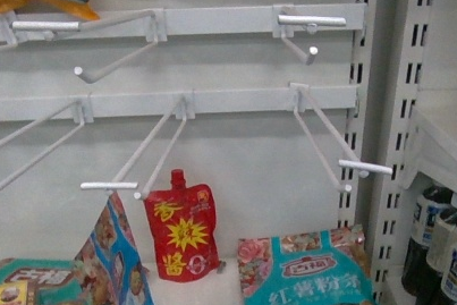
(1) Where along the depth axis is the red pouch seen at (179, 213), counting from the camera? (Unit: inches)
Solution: 25.5
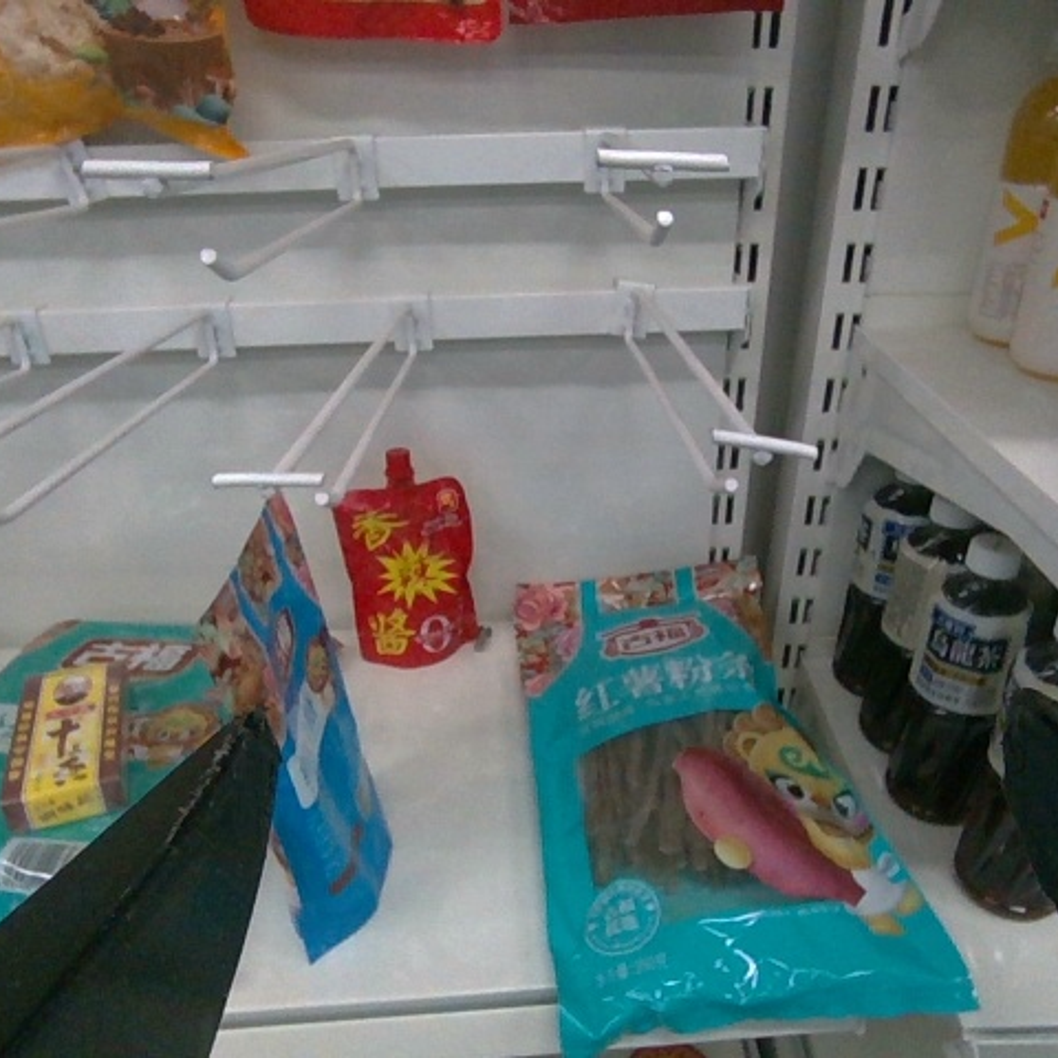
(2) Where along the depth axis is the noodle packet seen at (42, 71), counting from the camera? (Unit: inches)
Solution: 19.0
